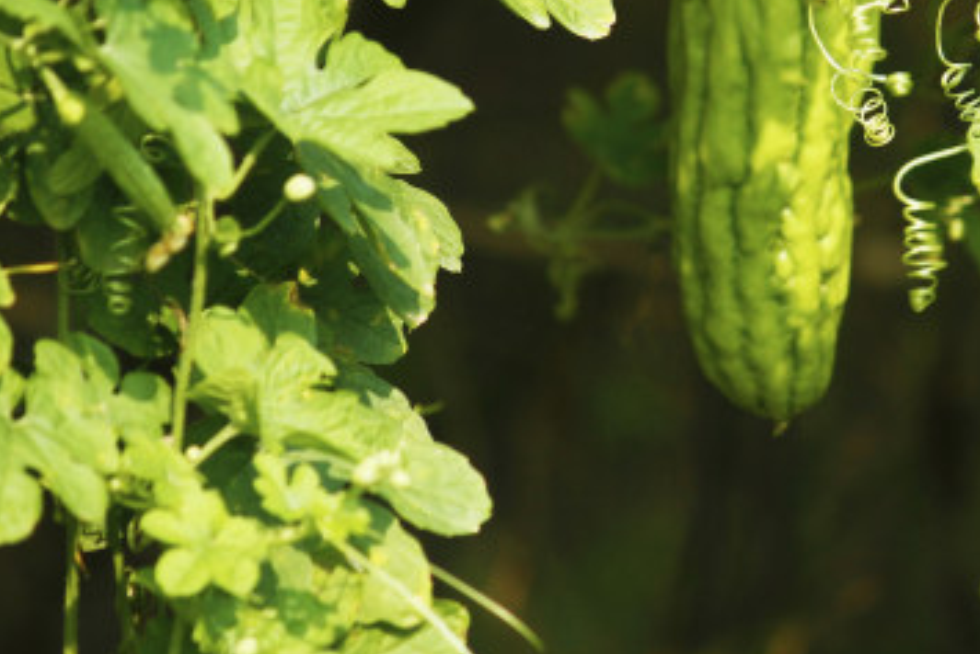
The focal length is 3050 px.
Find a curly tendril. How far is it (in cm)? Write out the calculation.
Position in the image: (923, 233)
Edge pixels: (923, 310), (926, 155)
Size in the image = sqrt((926 - 923)^2 + (310 - 155)^2) = 155 px
Physical size ≈ 4.8 cm
Depth = focal length * physical size / size in the image = 3050 * 4.8 / 155 = 94.5 cm
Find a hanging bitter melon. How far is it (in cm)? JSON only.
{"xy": [757, 64], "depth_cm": 98.0}
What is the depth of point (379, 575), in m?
0.81
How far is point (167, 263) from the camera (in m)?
0.85
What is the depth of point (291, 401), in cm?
81.2
